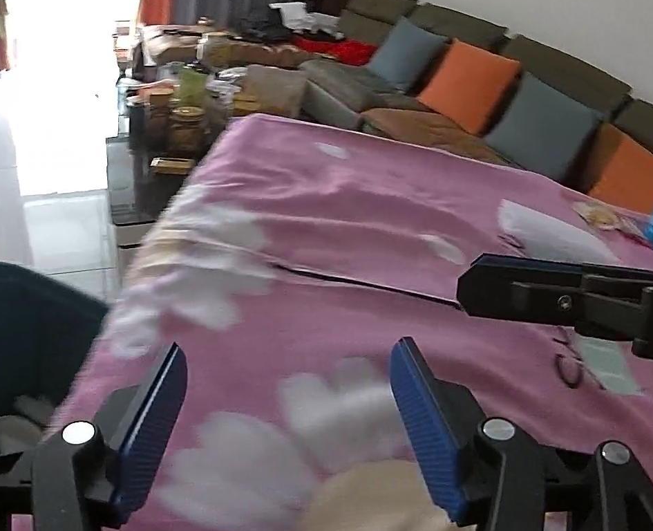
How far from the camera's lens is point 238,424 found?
15.5 centimetres

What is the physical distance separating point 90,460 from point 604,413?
25.2cm

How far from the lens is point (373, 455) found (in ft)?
0.526

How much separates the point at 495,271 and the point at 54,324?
267 mm

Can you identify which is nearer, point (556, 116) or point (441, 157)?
point (441, 157)

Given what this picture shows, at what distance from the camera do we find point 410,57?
1990mm

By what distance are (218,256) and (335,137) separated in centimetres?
22.7

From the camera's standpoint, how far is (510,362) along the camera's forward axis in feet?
0.718

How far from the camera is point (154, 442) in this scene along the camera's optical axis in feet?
0.273

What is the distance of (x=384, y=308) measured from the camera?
232mm

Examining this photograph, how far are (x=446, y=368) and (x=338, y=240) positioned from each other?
0.109 metres

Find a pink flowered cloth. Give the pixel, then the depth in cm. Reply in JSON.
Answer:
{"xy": [354, 234], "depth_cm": 28.0}

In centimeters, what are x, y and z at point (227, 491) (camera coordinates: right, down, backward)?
(-3.3, 8.0, -13.2)

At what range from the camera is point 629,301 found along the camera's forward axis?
0.357 feet

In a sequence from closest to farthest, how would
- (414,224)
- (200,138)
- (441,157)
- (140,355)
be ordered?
(140,355) < (414,224) < (441,157) < (200,138)

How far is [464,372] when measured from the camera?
20.5 centimetres

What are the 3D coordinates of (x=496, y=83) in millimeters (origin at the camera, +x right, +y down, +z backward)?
(749, -766, -1611)

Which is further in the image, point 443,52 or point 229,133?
point 443,52

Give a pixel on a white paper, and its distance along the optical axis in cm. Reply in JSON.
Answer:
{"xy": [547, 234], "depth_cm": 33.0}
